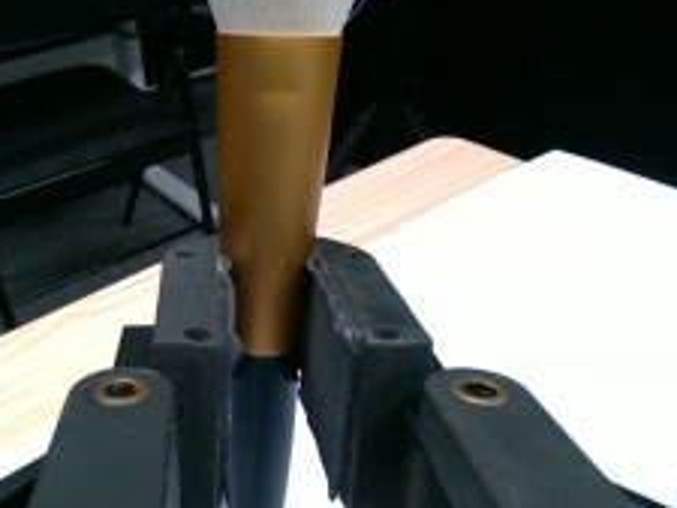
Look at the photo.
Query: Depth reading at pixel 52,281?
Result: Close to 53.4 inches.
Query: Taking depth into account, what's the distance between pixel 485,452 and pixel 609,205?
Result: Best guess: 18.0 inches.
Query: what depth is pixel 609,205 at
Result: It's 19.2 inches away.
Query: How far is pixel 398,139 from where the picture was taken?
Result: The depth is 59.0 inches.
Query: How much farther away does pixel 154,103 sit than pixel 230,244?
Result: 40.3 inches more distance.
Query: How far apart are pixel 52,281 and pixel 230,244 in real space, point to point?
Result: Best guess: 55.3 inches.
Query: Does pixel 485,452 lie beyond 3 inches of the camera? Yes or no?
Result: No.
